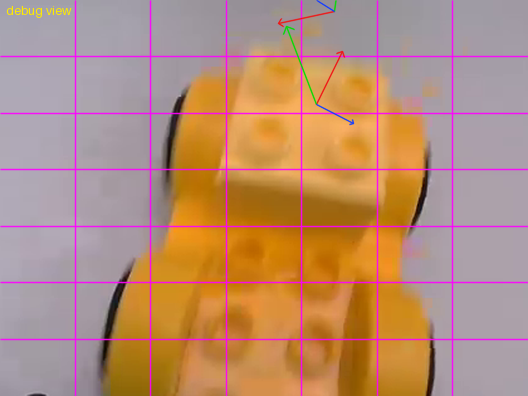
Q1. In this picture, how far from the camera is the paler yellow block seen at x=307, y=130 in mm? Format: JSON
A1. {"answer_mm": 101}

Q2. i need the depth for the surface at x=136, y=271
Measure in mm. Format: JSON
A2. {"answer_mm": 88}

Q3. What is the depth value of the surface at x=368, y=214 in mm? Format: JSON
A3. {"answer_mm": 98}

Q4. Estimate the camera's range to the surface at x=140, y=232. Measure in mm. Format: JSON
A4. {"answer_mm": 128}

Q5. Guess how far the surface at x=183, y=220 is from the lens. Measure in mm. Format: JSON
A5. {"answer_mm": 105}

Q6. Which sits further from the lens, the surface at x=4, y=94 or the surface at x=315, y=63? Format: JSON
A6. {"answer": "surface at x=4, y=94"}

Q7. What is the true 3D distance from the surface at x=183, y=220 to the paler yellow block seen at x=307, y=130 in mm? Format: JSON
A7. {"answer_mm": 32}

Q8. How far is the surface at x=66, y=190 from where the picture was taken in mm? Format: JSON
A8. {"answer_mm": 132}

